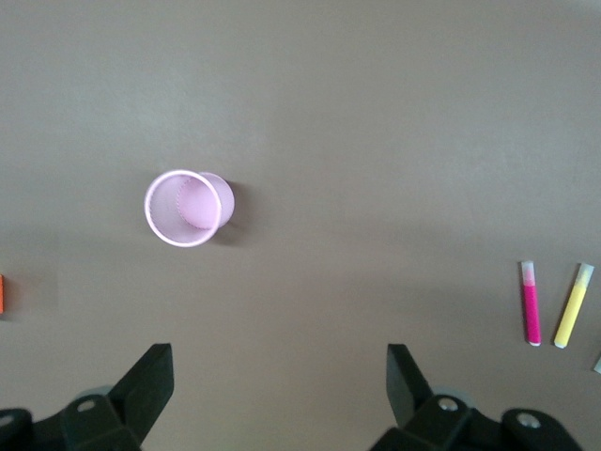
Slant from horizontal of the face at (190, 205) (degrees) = 3
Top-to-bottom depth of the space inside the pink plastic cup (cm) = 9.5
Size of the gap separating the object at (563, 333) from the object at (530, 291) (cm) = 2.5
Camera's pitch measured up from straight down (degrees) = 9
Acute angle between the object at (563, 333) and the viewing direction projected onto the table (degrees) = 11
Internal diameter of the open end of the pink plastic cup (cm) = 8.3
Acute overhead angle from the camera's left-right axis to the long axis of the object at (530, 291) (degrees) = 80
